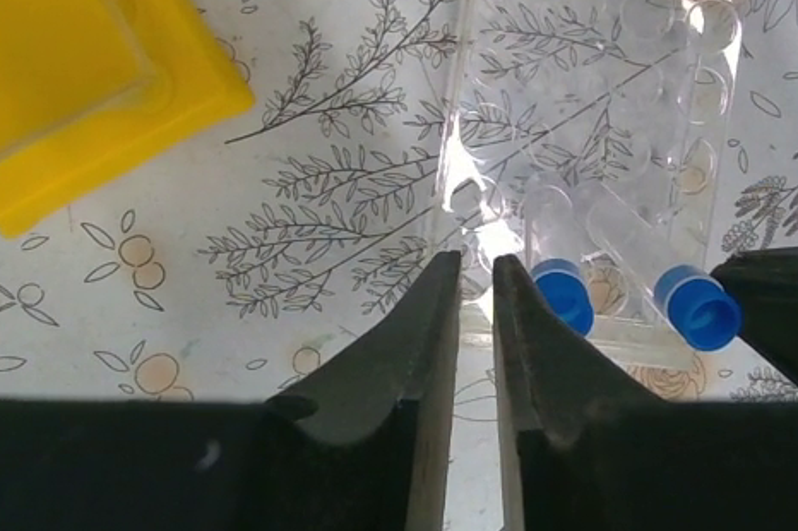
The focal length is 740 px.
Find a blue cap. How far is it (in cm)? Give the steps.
Location: (704, 312)
Edges: (673, 327), (721, 288)
Size in the image = √((721 − 673)² + (327 − 288)²) = 62 px
Physical size ≈ 1.2 cm
Distance = focal length × physical size / size in the image = 740 × 1.2 / 62 = 14.3 cm
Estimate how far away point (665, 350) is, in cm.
23.9
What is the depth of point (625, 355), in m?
0.237
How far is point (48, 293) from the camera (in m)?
0.209
